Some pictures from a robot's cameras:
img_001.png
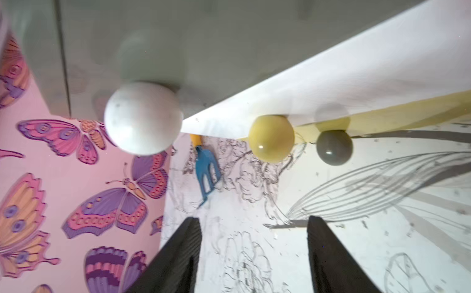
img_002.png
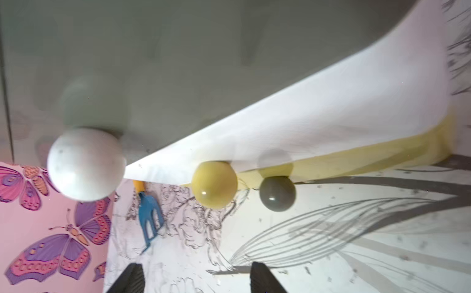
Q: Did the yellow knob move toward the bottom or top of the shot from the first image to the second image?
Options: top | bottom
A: bottom
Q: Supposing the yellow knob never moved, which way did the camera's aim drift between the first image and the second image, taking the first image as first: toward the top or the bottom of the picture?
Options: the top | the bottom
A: the top
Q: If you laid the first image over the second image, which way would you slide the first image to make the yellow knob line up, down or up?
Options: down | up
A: down
